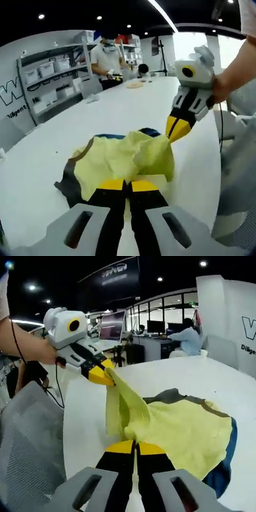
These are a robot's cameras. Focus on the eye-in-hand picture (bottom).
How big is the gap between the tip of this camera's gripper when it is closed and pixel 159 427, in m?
0.162

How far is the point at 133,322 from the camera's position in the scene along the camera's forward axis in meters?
5.702

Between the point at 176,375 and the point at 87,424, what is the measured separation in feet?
1.560

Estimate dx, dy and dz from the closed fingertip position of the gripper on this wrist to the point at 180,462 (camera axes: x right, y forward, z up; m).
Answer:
(0.092, 0.051, -0.102)

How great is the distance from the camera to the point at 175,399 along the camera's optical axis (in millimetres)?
342

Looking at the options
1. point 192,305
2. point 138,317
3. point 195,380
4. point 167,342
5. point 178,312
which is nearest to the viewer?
point 195,380

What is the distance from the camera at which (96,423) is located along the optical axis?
12.06 inches

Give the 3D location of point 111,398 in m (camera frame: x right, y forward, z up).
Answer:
(-0.031, 0.208, -0.027)

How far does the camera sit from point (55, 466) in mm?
173

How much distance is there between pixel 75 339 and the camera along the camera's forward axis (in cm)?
20.2

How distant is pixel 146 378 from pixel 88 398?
281mm

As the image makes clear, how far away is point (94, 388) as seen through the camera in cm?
49.2

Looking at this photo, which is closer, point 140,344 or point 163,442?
point 163,442

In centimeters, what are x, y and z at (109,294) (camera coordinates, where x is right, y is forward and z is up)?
(-13.4, 57.4, 60.1)

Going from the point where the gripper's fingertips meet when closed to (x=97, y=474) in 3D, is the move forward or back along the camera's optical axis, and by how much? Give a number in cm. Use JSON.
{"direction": "back", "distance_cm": 7.5}

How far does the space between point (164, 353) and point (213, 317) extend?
4.755ft

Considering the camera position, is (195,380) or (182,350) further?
(182,350)

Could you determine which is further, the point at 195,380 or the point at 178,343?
the point at 178,343

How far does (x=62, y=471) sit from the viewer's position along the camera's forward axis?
0.578 feet

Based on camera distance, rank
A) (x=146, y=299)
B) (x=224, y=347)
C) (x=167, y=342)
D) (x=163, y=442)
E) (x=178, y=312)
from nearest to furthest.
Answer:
(x=163, y=442)
(x=224, y=347)
(x=167, y=342)
(x=178, y=312)
(x=146, y=299)

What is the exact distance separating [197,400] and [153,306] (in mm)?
5251

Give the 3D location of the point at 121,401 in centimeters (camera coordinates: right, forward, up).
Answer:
(-1.2, 19.7, -3.0)

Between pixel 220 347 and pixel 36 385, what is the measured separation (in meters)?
1.479

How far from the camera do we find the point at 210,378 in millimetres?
496

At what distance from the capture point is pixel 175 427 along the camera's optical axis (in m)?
0.256

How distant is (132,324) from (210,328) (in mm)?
4810

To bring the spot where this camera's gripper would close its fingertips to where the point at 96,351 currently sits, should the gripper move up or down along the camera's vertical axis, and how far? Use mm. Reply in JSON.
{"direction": "up", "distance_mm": 130}
